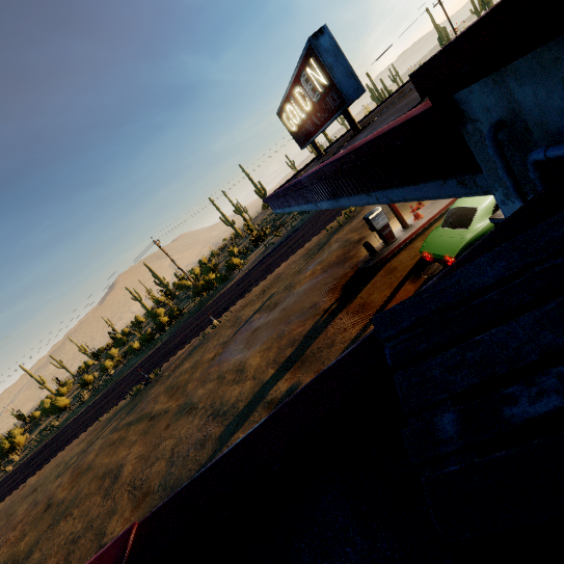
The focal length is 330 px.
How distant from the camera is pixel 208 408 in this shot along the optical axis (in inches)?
530

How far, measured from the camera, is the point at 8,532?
18612 millimetres

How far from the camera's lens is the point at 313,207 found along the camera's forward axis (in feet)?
25.8

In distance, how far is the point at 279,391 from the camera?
1059 cm

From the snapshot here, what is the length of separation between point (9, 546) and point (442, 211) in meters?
25.9

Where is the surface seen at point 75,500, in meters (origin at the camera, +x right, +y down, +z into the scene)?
(-9.60, 10.19, 15.56)

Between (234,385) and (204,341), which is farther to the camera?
(204,341)

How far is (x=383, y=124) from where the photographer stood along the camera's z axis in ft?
17.3

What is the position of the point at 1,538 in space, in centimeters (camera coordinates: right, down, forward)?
(-1552, 1426, 1862)

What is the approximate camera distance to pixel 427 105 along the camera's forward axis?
99.0 inches

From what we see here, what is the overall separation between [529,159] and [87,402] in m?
42.5

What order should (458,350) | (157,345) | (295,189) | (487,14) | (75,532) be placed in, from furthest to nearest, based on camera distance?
(157,345) > (75,532) > (295,189) > (487,14) > (458,350)

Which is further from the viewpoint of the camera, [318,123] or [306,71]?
[318,123]

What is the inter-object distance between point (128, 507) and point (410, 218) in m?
15.7

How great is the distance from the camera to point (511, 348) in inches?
35.7

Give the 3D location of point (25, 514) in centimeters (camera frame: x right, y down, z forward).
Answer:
(-1455, 1326, 1908)

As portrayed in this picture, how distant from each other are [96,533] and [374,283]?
524 inches

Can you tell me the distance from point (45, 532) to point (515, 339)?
2114cm

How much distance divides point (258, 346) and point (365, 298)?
5.76 m

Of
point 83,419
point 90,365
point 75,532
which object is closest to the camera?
point 75,532

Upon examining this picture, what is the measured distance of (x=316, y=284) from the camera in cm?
1659

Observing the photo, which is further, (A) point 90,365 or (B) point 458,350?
(A) point 90,365

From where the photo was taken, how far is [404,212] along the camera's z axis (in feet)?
53.3
